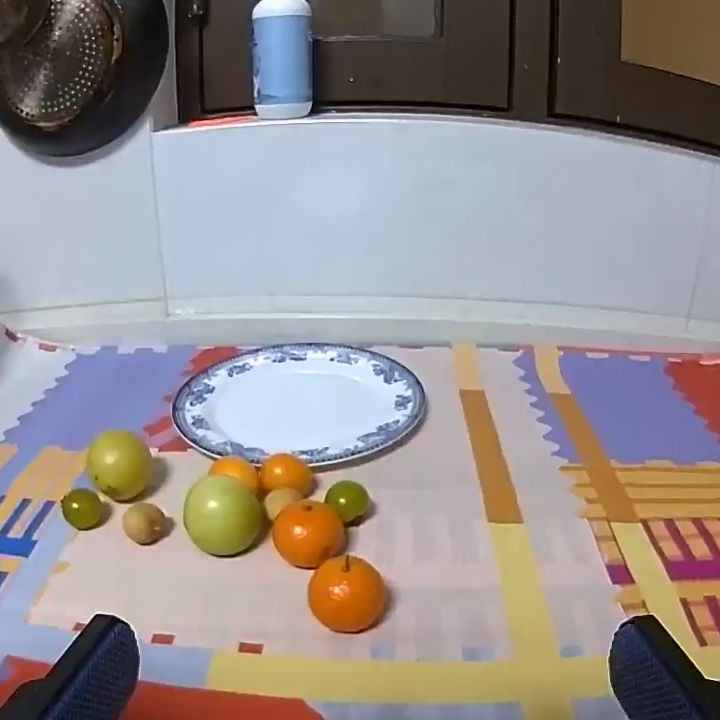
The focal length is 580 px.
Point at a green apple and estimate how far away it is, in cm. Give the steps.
Location: (224, 514)
Edge pixels: (193, 486), (248, 546)
Span in the image = √((248 - 193)² + (546 - 486)²) = 81 px
True span ≈ 4.9 cm
Distance = focal length × true span / span in the image = 580 × 4.9 / 81 = 35.1 cm
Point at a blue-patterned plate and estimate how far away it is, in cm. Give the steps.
Location: (327, 405)
Edge pixels: (173, 405), (425, 405)
Span in the image = 425 - 173 = 252 px
True span ≈ 21.8 cm
Distance = focal length × true span / span in the image = 580 × 21.8 / 252 = 50.2 cm
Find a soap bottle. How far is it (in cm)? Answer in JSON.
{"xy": [280, 18], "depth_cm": 43.0}
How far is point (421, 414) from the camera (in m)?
0.50
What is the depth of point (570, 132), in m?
0.49
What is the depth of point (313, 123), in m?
0.49
